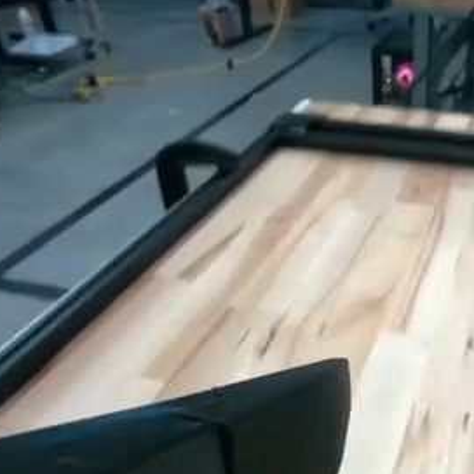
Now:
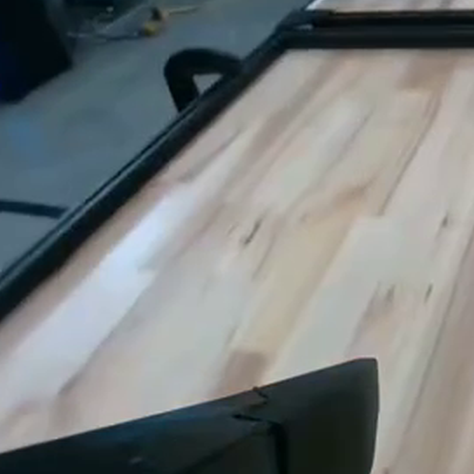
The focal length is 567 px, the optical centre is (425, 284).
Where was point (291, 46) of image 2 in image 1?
[284, 145]
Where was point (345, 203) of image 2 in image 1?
[363, 315]
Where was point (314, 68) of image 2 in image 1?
[309, 170]
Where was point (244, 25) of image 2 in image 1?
[189, 103]
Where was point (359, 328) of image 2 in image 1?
[399, 455]
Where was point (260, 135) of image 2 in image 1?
[262, 234]
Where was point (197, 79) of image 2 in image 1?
[189, 171]
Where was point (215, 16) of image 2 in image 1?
[155, 90]
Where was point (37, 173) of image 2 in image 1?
out of view
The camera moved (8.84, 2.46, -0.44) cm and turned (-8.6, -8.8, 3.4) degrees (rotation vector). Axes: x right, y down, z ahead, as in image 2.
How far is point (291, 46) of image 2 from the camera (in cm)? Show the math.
Match in image 1: (284, 145)
Lens distortion: small
With the camera's turn undone = (284, 145) rotated by (8.6, 8.8, -3.4) degrees = (359, 62)
Disparity in x = 359 - 291 = 68 px
Pixels from centre = 359 - 425 = -66 px
Depth = (focal length * move right - pixels from centre * move ahead) / disparity = (567 * 8.84 - (-66) * (-0.44)) / 68 = (5012.28 - 29.04) / 68 = 4983.24 / 68 = 73.3 cm
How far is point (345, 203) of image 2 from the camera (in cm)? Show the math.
Match in image 1: (363, 315)
Lens distortion: small
With the camera's turn undone = (363, 315) rotated by (8.6, 8.8, -3.4) degrees = (450, 231)
Disparity in x = 450 - 345 = 105 px
Pixels from centre = 450 - 425 = 25 px
Depth = (focal length * move right - pixels from centre * move ahead) / disparity = (567 * 8.84 - 25 * (-0.44)) / 105 = (5012.28 - (-11)) / 105 = 5023.28 / 105 = 47.8 cm
